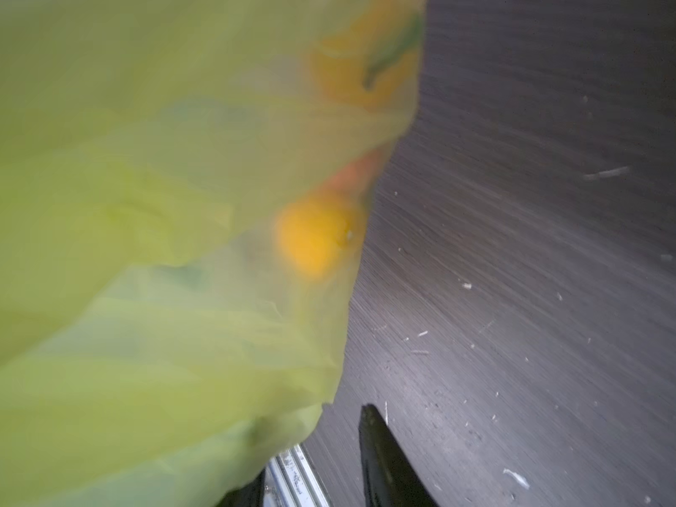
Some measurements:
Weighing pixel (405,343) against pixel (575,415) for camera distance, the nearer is pixel (575,415).
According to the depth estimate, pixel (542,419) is 21.0 centimetres from the camera.
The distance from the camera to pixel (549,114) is 23.6 centimetres.
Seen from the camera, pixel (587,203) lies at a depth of 21.3 centimetres.
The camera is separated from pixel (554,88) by 23.6 centimetres.
